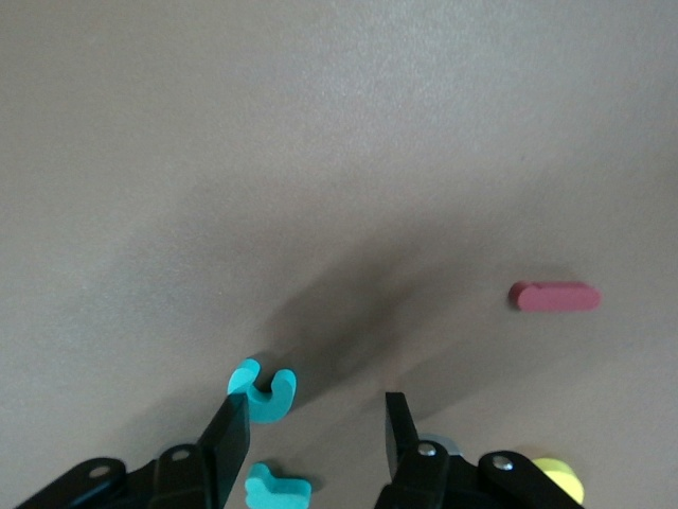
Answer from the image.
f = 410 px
(1) Say the depth of the red bar at pixel (553, 298). In centimetres, please.
Solution: 14.2
(2) Is the surface at (284, 471) nearer to the camera than the surface at (184, 454), or the other way round?
Solution: surface at (184, 454)
(3) Compute the depth of the surface at (574, 197) in camera coordinates. In centimetres, please.
Solution: 14.1
(4) What's the camera's distance to the surface at (414, 270), in centimetres?
Solution: 14.8
(5) Depth reading at the surface at (408, 423), in centimetres?
Solution: 13.2
